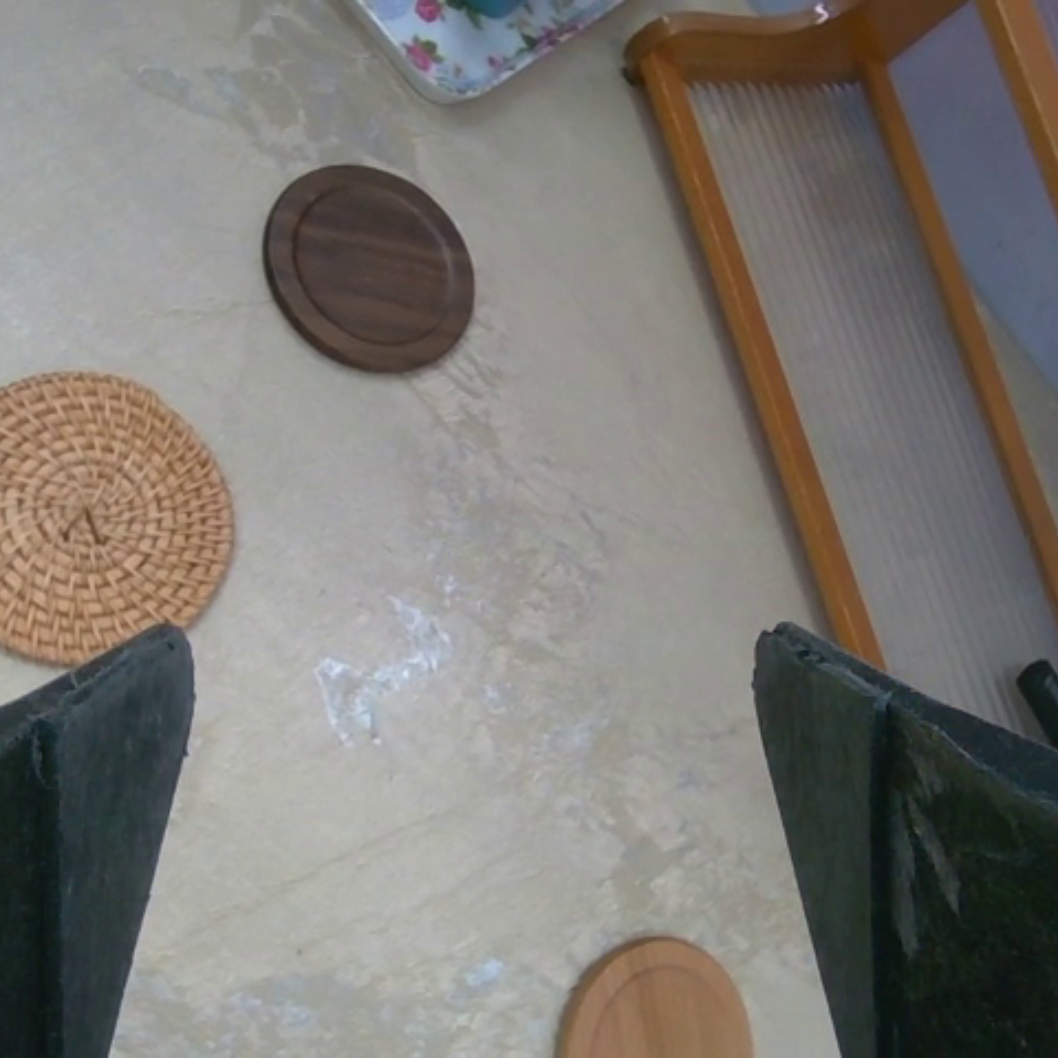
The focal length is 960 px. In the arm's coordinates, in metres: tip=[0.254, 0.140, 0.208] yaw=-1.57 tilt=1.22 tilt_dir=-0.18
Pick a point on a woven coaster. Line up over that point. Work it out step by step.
Woven coaster: pixel (71, 501)
Where the gripper would land: (217, 739)
Offset right in the picture ≈ -0.054 m
Offset up in the picture ≈ 0.075 m
Picture right, in the arm's axes = (cos(yaw), sin(yaw)) = (cos(-1.57), sin(-1.57)) = (0.001, -1.000)
Picture up, in the arm's axes = (-sin(yaw), cos(yaw)) = (1.000, 0.001)
Move = offset right × picture right + offset up × picture up = -0.054 × (0.001, -1.000) + 0.075 × (1.000, 0.001) = (0.075, 0.054) m
Target = tip + move = (0.254, 0.140) + (0.075, 0.054) = (0.329, 0.194) m
Distance to move = √(0.075² + 0.054²) = 0.092 m
Lined up before the move (within 0.02 m)? 0.092 ≥ 0.02, so no
